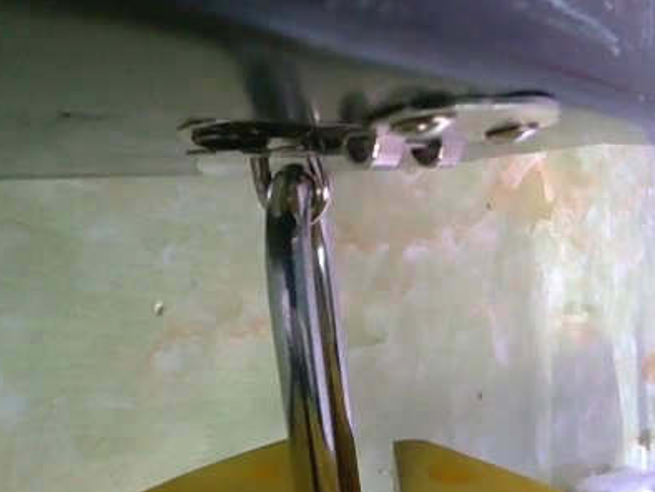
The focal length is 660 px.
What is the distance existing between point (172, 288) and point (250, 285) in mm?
22

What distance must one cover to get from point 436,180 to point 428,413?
77 mm

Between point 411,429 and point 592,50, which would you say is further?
point 411,429

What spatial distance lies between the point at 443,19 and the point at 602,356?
1.207ft

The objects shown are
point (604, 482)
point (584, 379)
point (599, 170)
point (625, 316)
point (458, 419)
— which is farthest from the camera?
point (625, 316)

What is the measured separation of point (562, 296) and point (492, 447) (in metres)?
0.104

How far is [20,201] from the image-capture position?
10.7 cm

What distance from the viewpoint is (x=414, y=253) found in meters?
0.208

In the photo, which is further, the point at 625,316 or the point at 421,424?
the point at 625,316

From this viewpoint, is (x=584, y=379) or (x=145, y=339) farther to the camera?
(x=584, y=379)

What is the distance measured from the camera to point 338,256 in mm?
175

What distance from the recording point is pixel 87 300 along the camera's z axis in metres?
0.116

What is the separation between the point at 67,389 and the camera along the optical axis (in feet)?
0.371

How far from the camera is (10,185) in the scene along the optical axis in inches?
4.18

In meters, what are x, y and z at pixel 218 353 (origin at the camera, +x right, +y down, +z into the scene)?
(-0.023, 0.023, 0.140)

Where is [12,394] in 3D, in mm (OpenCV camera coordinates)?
(-50, 24, 106)

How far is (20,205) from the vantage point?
0.352 feet

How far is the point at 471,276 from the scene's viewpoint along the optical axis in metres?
0.239

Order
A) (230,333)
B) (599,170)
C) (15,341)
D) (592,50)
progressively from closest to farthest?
(592,50), (15,341), (230,333), (599,170)

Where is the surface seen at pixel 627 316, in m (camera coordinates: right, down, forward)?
(0.197, 0.046, 0.421)

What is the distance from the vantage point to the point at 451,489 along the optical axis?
7.3 centimetres

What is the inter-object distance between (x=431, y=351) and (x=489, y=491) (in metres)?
0.141

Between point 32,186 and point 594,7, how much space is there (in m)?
0.089
